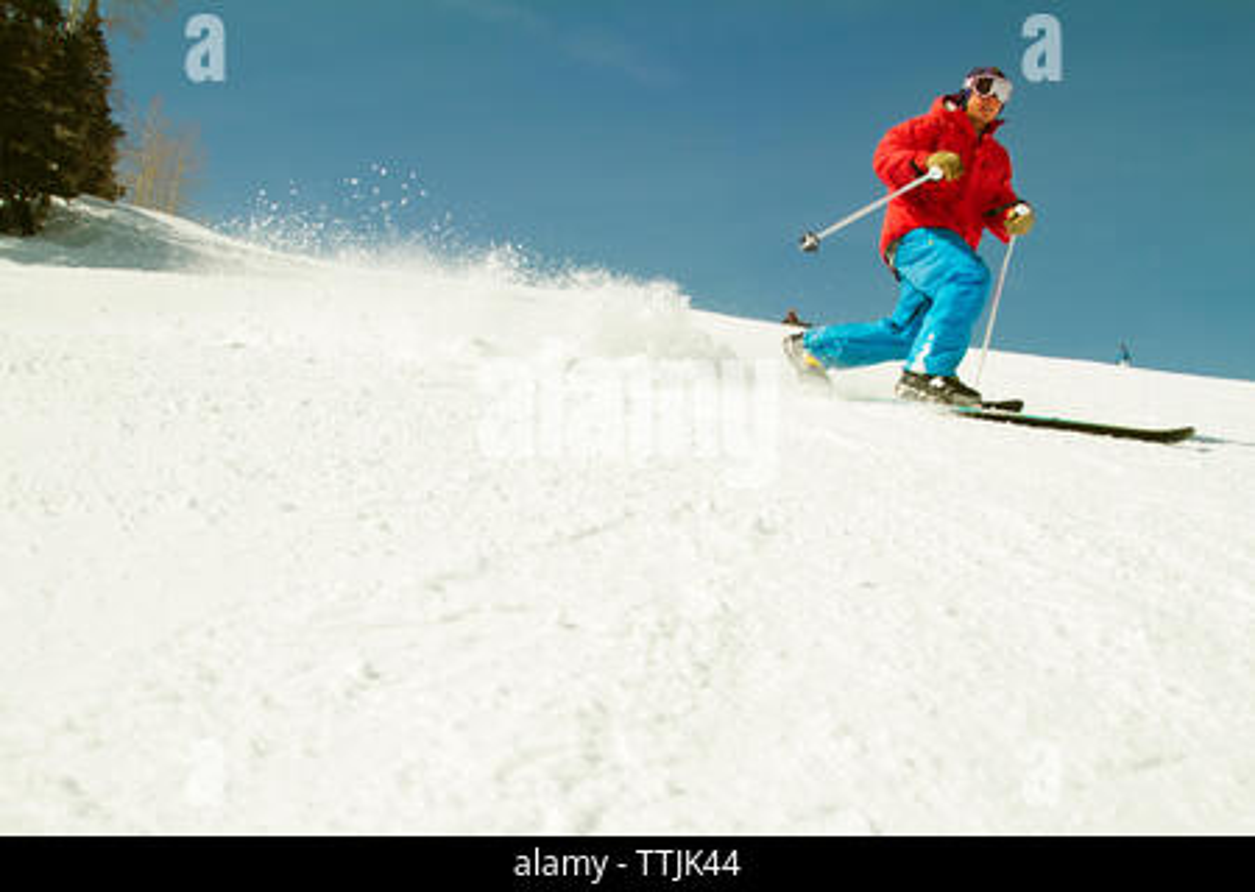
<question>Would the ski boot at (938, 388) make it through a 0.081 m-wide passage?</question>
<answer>nope</answer>
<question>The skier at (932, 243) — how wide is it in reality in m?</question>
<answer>around 0.54 m</answer>
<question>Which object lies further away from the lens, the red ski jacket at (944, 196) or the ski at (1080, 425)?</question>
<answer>the red ski jacket</answer>
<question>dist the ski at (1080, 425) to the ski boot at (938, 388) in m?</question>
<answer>around 0.65 m</answer>
